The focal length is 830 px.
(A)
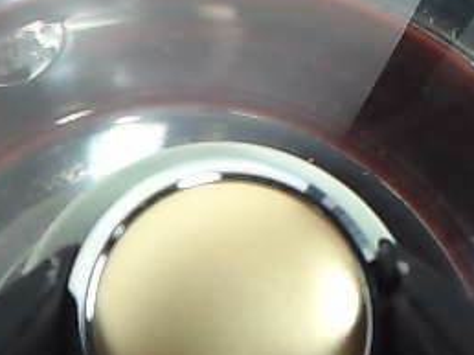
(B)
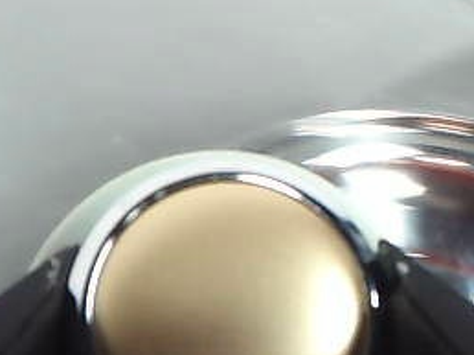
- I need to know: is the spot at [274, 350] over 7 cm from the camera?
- Yes
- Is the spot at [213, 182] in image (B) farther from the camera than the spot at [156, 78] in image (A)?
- No
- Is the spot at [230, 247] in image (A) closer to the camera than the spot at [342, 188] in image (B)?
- Yes
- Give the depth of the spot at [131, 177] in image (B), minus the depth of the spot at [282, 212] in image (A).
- 5.6 cm
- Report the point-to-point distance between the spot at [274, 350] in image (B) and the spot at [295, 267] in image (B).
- 1.1 cm
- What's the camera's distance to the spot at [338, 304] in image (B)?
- 10.9 cm
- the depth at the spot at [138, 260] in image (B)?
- 11.2 cm
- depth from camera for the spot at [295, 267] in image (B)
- 11.1 cm
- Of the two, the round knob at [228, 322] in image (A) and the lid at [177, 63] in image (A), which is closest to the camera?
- The round knob
